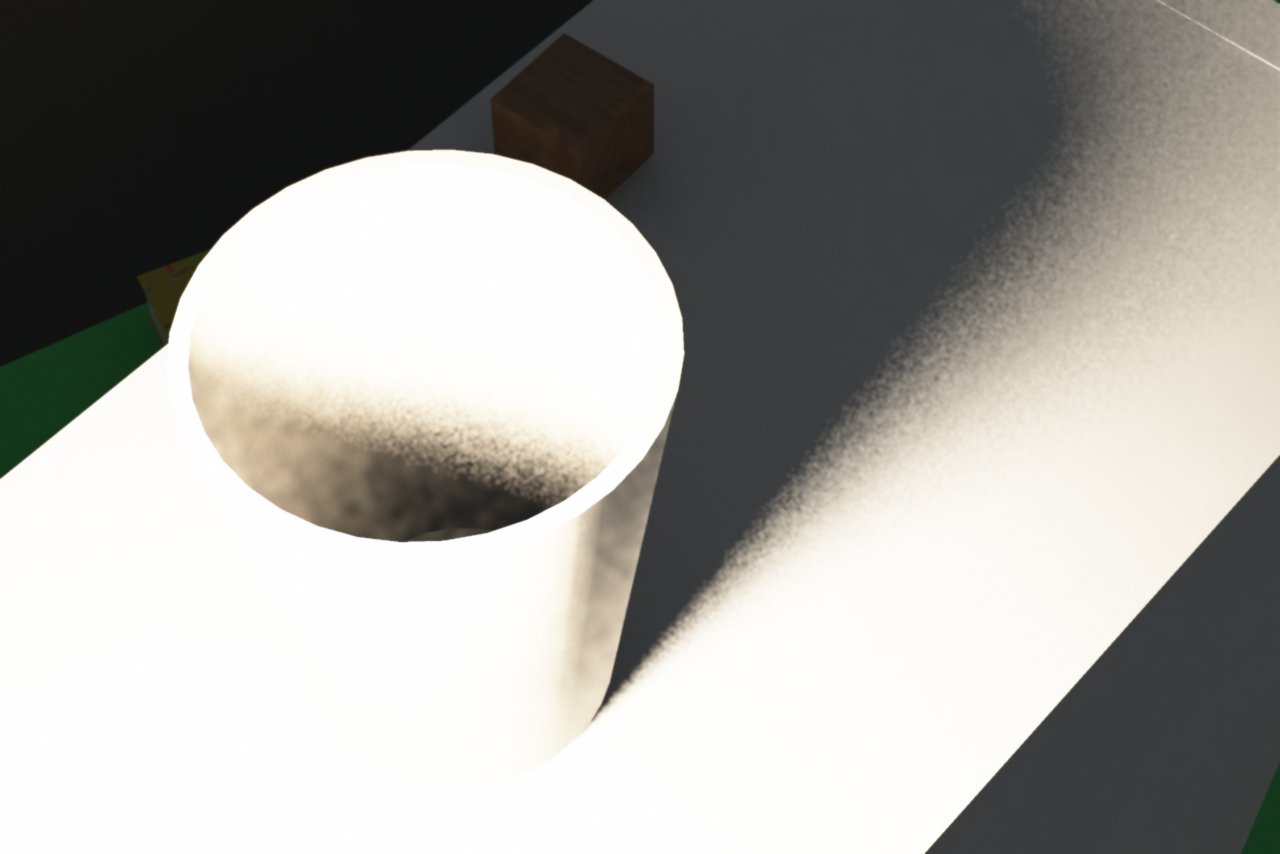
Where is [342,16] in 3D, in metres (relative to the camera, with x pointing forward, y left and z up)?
(1.669, 0.195, 0.269)

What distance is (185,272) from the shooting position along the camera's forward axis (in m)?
1.213

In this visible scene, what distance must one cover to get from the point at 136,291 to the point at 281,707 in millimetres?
1351

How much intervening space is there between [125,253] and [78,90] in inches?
6.36

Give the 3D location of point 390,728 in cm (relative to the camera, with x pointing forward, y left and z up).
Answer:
(41.6, 4.1, -4.9)

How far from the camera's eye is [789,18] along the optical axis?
542 millimetres

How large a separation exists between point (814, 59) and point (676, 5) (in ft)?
0.108

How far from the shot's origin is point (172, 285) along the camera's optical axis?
1209 mm

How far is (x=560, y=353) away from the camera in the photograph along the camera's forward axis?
42.1 centimetres

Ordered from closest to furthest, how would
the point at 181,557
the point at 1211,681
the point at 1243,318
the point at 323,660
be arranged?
1. the point at 323,660
2. the point at 181,557
3. the point at 1243,318
4. the point at 1211,681

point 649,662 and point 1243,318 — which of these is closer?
point 649,662

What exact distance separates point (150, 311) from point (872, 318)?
78.8 centimetres

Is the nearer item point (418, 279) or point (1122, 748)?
point (418, 279)

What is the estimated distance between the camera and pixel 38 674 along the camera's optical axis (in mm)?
450

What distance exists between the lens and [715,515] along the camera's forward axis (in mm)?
468

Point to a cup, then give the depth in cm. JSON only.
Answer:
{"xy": [436, 423], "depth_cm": 44.2}

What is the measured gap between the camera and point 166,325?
119.5cm

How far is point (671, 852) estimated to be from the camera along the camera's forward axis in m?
0.429
